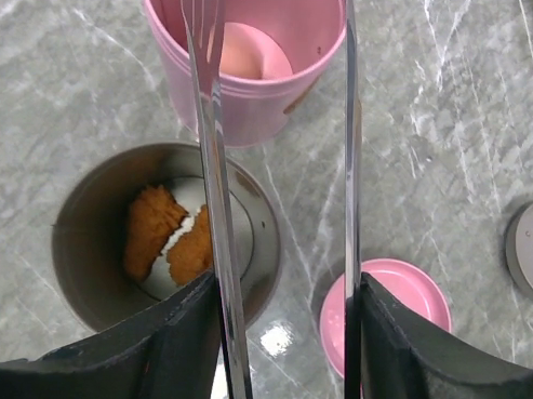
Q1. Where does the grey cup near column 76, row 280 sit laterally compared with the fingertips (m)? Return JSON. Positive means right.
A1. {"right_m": -0.102}

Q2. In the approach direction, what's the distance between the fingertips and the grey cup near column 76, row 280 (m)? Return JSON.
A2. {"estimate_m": 0.024}

